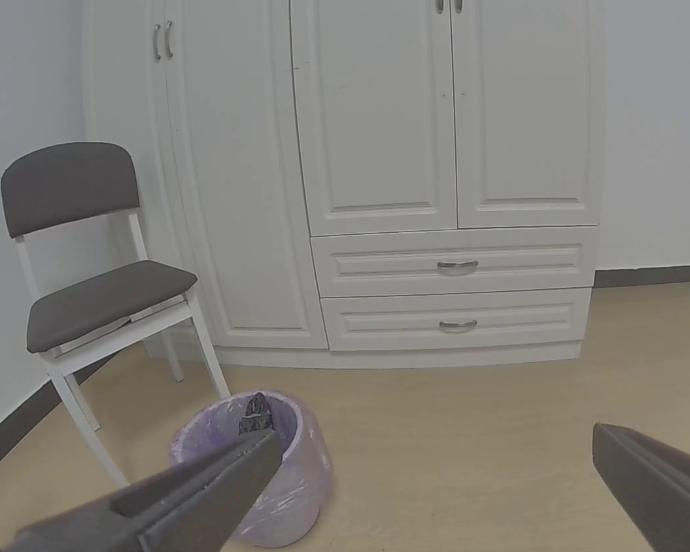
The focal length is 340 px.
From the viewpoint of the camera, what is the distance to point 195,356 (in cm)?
123.8

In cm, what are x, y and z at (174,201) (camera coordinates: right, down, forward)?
(-53.0, -22.0, 100.9)

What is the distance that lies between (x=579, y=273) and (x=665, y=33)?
122.7 centimetres

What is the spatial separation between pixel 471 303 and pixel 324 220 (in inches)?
18.45

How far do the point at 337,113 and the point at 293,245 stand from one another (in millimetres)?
374

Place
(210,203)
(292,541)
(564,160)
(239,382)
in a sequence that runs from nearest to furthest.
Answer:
(292,541) → (564,160) → (210,203) → (239,382)

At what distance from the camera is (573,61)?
1.992 feet

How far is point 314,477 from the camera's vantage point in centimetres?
52.7

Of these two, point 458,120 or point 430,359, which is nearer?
point 458,120

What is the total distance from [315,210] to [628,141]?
4.318 feet

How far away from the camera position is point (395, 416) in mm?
862

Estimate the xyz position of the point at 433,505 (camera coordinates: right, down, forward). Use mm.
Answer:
(157, 466, 594)

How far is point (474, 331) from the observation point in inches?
36.78

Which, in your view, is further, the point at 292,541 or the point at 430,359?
the point at 430,359

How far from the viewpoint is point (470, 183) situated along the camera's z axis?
788 mm

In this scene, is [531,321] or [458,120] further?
[531,321]

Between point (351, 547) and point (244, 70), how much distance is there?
1104 mm

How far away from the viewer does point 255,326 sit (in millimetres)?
1108

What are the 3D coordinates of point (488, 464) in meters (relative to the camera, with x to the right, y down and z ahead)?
(0.300, 0.426, 0.650)

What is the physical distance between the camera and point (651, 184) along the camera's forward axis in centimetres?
106.9

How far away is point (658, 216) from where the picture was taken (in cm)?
110.6

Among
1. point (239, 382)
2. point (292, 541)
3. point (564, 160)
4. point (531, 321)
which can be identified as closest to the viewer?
point (292, 541)

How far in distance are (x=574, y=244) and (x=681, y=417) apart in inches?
22.20
